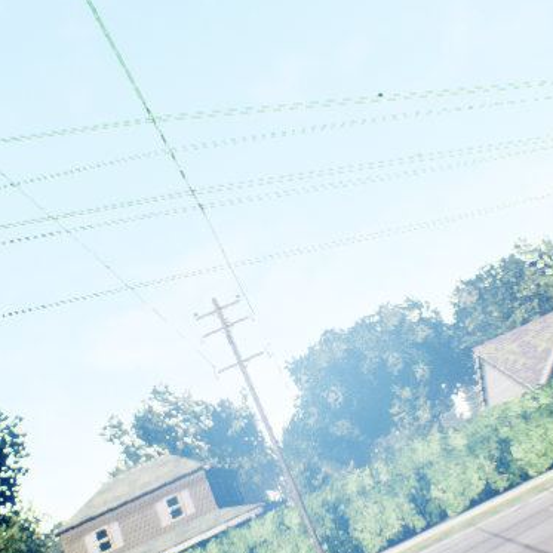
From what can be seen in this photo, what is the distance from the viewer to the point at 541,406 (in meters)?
18.2

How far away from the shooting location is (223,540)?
17.9m

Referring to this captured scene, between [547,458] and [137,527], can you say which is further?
[137,527]

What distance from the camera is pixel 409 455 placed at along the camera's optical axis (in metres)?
18.1

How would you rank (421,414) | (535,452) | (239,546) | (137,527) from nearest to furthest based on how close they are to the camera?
(239,546), (535,452), (137,527), (421,414)

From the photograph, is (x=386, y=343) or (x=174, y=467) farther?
(x=386, y=343)

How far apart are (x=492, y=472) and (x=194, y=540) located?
17.4 meters

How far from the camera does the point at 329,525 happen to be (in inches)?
681

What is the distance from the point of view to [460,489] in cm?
1727

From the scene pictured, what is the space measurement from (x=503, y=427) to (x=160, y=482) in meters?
22.5

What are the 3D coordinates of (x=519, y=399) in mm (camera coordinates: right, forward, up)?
(10048, 18375, -5169)

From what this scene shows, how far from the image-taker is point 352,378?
69046 millimetres

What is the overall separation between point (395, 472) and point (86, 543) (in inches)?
903

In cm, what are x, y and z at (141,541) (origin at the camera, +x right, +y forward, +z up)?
(-879, 2916, -1747)

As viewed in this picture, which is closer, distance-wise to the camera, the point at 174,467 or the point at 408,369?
the point at 174,467

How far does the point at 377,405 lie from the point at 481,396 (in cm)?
3690

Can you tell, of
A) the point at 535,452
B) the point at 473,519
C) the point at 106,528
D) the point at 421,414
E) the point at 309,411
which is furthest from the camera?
the point at 309,411

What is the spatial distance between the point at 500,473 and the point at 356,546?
7.01 metres

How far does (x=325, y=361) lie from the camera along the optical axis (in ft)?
215

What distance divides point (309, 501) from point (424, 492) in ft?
15.3

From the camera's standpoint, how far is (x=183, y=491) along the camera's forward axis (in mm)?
30198

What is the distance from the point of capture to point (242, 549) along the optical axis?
17125 millimetres

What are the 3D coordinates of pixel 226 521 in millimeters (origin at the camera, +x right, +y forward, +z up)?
(-2969, 26246, -14567)
